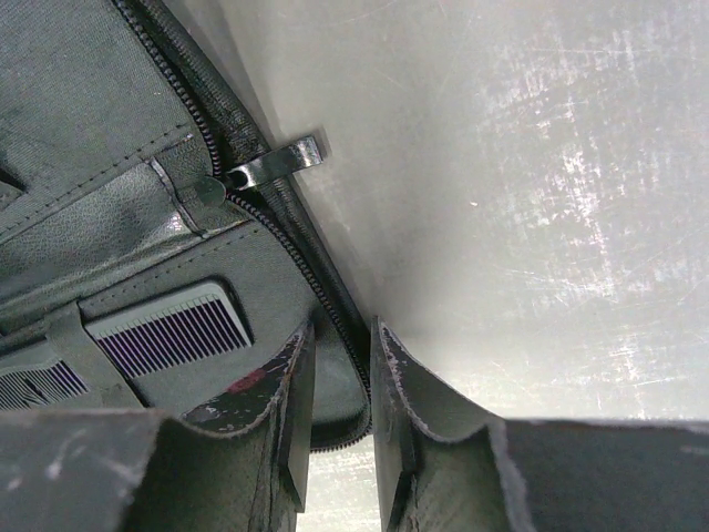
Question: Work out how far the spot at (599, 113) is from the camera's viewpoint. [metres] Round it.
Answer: 0.11

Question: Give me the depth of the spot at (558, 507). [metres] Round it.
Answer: 0.03

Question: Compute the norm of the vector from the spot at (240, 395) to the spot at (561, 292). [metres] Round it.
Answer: 0.10

